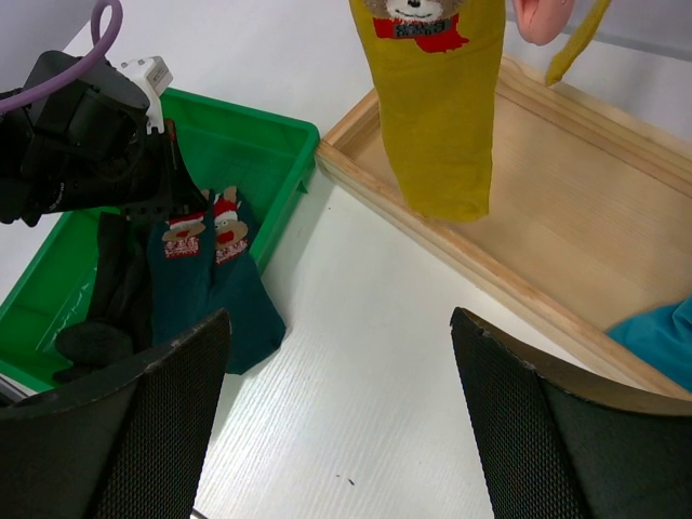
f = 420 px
What is the distance between the camera and the spot at pixel (x=155, y=307)?
A: 139 mm
B: 476 mm
C: 257 mm
D: 75 mm
Answer: B
Do you think the spot at pixel (x=297, y=227) or the spot at pixel (x=184, y=479) is closer to the camera?
A: the spot at pixel (x=184, y=479)
B: the spot at pixel (x=297, y=227)
Answer: A
what depth is the spot at pixel (x=567, y=34) at
A: 1753 mm
B: 554 mm
C: 986 mm
Answer: B
